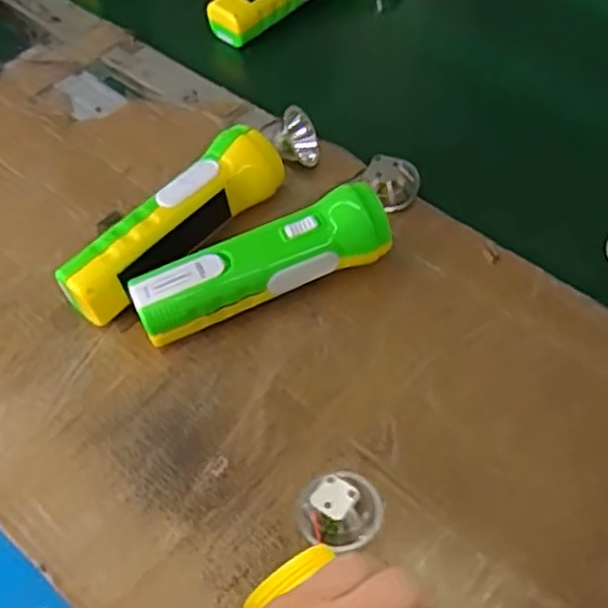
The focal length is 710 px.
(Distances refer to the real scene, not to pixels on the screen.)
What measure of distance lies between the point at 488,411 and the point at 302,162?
0.238 m

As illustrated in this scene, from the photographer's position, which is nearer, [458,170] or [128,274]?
[128,274]

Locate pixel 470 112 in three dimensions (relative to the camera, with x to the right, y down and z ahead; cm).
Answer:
(22.1, -25.4, 93.7)

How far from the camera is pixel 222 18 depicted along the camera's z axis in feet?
2.053

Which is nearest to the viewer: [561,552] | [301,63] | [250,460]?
[561,552]

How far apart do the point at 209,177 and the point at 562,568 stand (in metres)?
0.318

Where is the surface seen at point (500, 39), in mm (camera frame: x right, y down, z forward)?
(244, -327, 876)

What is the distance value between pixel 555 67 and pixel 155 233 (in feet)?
2.115

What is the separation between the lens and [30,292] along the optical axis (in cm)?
47.0

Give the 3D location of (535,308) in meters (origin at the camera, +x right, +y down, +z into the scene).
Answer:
(0.149, 0.003, 0.449)

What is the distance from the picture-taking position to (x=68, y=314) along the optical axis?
0.463 meters

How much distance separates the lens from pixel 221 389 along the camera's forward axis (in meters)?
0.425

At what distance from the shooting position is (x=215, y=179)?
0.466 m

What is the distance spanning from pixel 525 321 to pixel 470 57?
559 millimetres

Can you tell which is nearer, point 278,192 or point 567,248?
point 278,192

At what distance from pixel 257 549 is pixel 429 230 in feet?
0.812

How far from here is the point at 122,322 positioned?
45.4cm

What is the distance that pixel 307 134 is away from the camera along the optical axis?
533 millimetres

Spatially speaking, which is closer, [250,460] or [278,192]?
[250,460]

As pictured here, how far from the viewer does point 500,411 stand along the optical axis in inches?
16.08

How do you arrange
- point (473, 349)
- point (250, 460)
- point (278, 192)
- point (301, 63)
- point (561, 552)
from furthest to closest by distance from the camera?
point (301, 63), point (278, 192), point (473, 349), point (250, 460), point (561, 552)

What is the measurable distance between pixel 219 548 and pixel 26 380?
0.163m

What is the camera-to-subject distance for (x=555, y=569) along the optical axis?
13.93 inches
